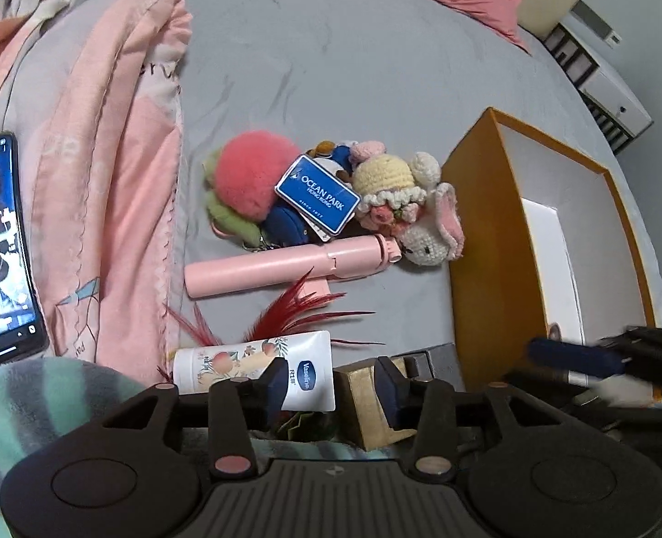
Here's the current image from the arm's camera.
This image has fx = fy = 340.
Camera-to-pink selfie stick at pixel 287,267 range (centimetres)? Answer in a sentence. The image puts the pink selfie stick at pixel 287,267 at a depth of 26.1 centimetres.
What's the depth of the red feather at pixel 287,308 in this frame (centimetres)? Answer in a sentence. Seen from the camera, the red feather at pixel 287,308 lies at a depth of 25.0 centimetres.
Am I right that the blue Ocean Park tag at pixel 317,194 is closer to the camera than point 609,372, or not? No.
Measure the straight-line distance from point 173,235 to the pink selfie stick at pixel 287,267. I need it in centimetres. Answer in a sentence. Measured in 3D, the distance from point 173,235 to the pink selfie stick at pixel 287,267 is 10.0 centimetres.
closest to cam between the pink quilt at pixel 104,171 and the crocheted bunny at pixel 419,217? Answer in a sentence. Between the crocheted bunny at pixel 419,217 and the pink quilt at pixel 104,171, the nearer to the camera turns out to be the pink quilt.
